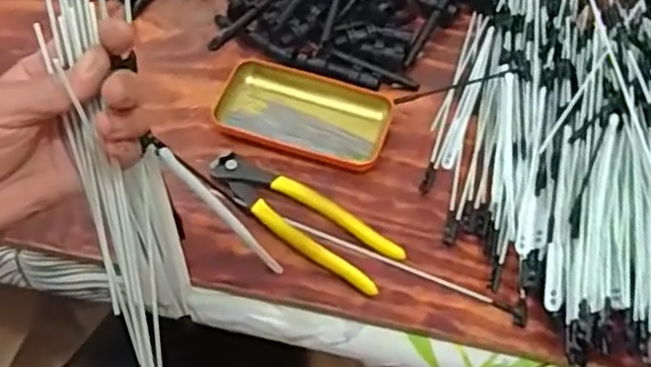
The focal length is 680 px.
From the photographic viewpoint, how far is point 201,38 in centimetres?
63.9

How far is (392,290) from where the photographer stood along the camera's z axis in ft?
1.65

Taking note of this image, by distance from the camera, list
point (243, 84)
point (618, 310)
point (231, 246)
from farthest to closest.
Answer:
1. point (243, 84)
2. point (231, 246)
3. point (618, 310)

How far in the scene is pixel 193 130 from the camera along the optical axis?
0.58 meters

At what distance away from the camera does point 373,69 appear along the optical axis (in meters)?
0.60

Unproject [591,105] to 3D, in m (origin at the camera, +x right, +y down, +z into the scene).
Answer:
(0.208, -0.061, 0.527)

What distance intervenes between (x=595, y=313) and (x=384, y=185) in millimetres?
186

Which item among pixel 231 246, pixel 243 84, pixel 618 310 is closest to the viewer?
pixel 618 310

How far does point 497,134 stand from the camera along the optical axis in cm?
54.8

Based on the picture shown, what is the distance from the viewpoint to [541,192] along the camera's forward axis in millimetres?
509

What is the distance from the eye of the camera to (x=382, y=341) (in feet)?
1.66

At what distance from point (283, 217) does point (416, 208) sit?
0.352ft

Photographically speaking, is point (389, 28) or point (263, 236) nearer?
point (263, 236)

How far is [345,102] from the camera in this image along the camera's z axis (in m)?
0.59

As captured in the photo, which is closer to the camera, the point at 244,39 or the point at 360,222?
the point at 360,222

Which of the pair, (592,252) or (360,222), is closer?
(592,252)

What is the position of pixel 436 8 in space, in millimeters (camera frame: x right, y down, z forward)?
(103, -162, 625)

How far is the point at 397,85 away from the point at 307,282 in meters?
0.20

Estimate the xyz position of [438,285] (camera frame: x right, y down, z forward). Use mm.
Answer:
(85, 77, 508)

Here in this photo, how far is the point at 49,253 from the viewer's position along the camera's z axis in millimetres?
537

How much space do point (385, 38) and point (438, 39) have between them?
59 millimetres

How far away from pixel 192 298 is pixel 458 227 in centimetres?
21.3

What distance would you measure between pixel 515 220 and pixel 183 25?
364 millimetres
